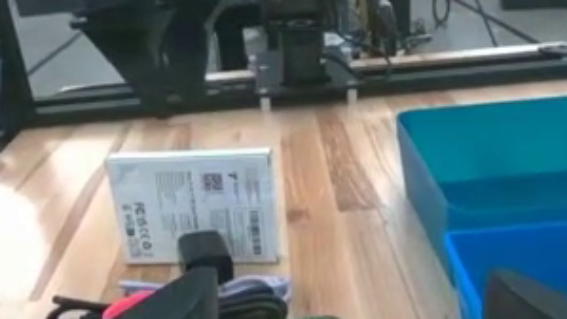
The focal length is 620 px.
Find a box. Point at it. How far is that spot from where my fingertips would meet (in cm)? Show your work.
Where the fingertips would meet: at (356, 290), depth ≈ 10.9 cm
Box: at (184, 192), depth ≈ 43.7 cm
Forward = object depth - fingertip depth = 43.7 - 10.9 = 32.8 cm
Right of the fingertips ≈ -9.0 cm
Down from the fingertips ≈ -1.3 cm
Distance = √(forward² + right² + down²) = √(32.8² + (-9.0)² + (-1.3)²) = 34.0 cm
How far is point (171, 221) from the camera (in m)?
0.449
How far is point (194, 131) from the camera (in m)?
0.718
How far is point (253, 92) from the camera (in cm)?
78.5
